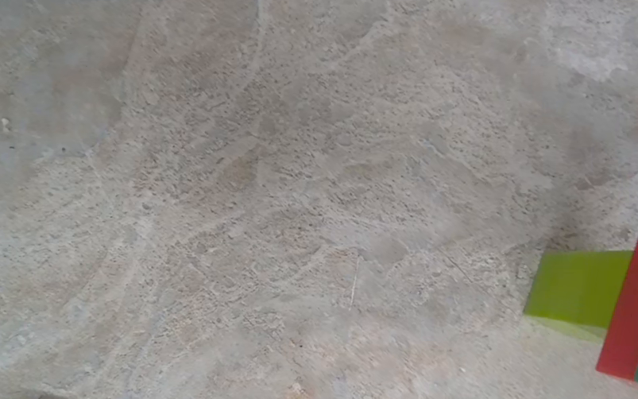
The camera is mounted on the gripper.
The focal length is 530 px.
**Question:** Tell me the distance between the camera and the spot at pixel <65, 375>.
A: 14.3 centimetres B: 21.0 centimetres
**Answer:** B

**Question:** Any idea how far the spot at pixel <462, 301> is from the spot at pixel <565, 360>?
A: 6.1 centimetres B: 3.3 centimetres
**Answer:** A

**Question:** Am I right that the spot at pixel <476, 39> is closer to the camera than the spot at pixel <171, 211>, or not?
A: No B: Yes
**Answer:** A

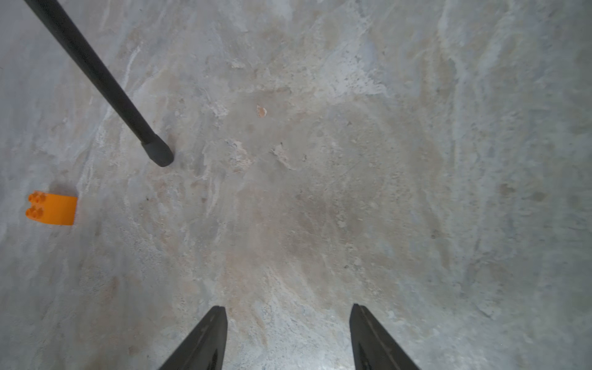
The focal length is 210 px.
**Question:** Tell me the distance between the camera and the spot at pixel <130, 278>.
A: 20.8 centimetres B: 40.7 centimetres
**Answer:** A

**Question:** Any idea how far the spot at pixel <322, 273> is from the spot at pixel <404, 286>?
A: 10.8 centimetres B: 5.0 centimetres
**Answer:** B

**Question:** Am I right that the spot at pixel <428, 183> is closer to the camera than the spot at pixel <77, 83>, or not?
A: Yes B: No
**Answer:** A

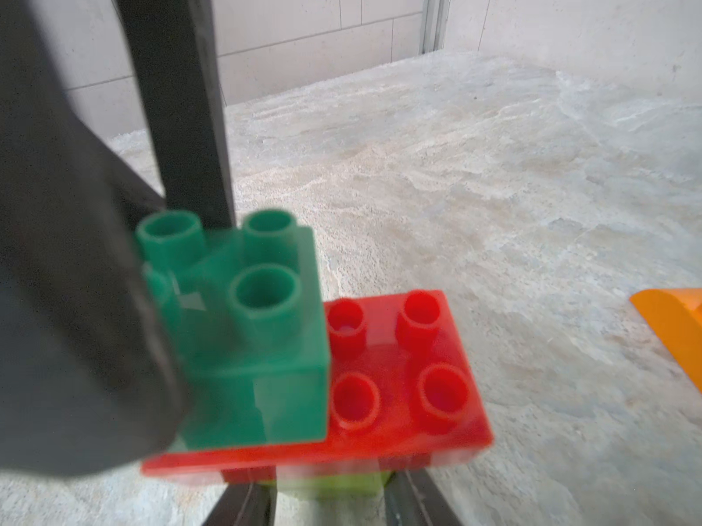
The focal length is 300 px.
**Question:** Tell me the distance between the camera and the spot at pixel <415, 95>.
A: 40.1 centimetres B: 71.2 centimetres C: 22.6 centimetres D: 126.3 centimetres
**Answer:** A

**Question:** Any idea how far the spot at pixel <325, 51> is from the spot at pixel <304, 209>?
A: 24.5 centimetres B: 40.1 centimetres C: 9.1 centimetres D: 14.9 centimetres
**Answer:** B

**Question:** Am I right that the spot at pixel <325, 51> is closer to the camera than the spot at pixel <426, 240>, or not?
A: Yes B: No
**Answer:** B

